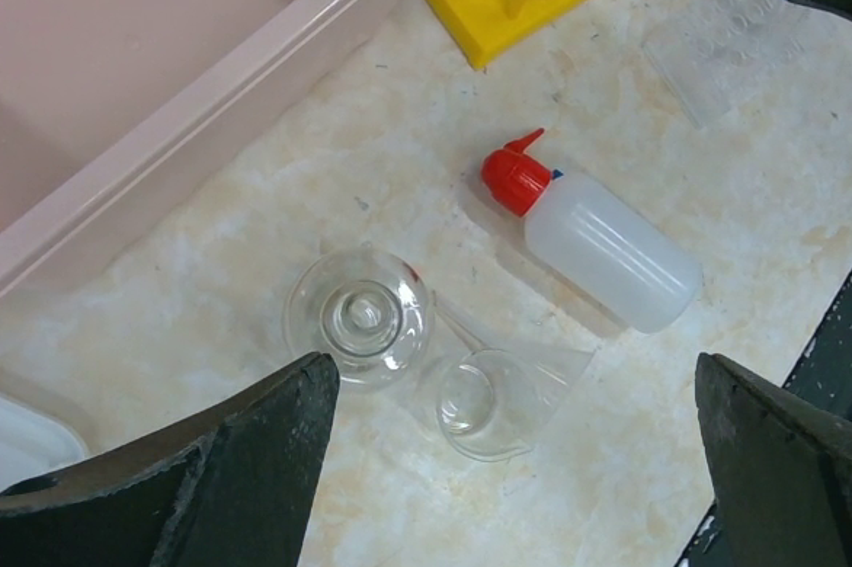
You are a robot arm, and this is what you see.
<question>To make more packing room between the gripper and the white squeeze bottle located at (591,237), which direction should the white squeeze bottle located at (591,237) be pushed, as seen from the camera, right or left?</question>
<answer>Right</answer>
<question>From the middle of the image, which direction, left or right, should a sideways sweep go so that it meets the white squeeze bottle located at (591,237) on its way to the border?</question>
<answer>Right</answer>
